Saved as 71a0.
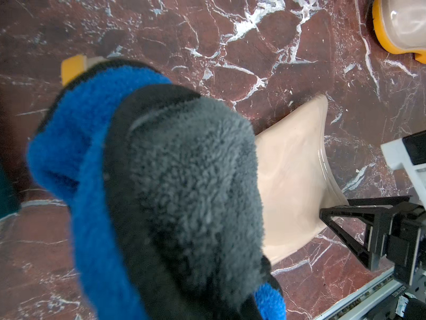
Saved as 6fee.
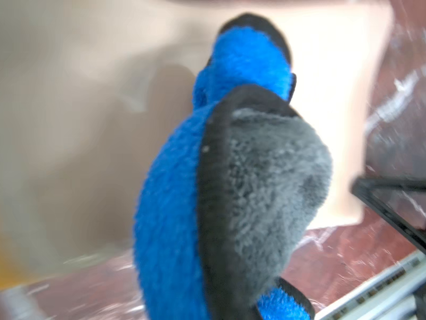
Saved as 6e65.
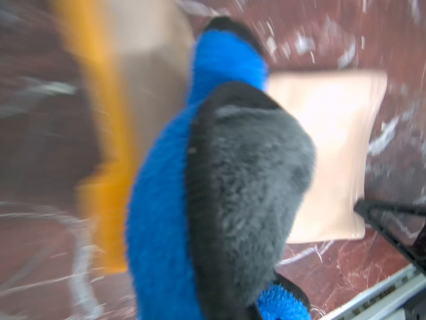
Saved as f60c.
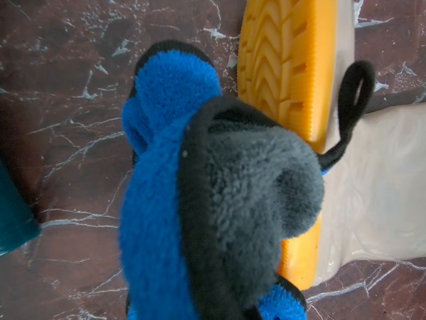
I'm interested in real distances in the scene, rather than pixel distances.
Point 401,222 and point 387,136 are 10.1 cm apart.
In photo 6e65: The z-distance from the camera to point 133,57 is 15.6 cm.
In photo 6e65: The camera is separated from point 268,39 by 18.6 cm.
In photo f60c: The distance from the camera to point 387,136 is 16.8 cm.
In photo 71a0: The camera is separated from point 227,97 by 21.5 cm.
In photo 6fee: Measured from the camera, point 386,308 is 22.5 cm away.
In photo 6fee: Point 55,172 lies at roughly 12.2 cm from the camera.
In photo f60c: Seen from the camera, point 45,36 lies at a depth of 13.5 cm.
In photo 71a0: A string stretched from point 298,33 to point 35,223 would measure 36.6 cm.
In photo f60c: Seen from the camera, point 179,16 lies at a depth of 15.0 cm.
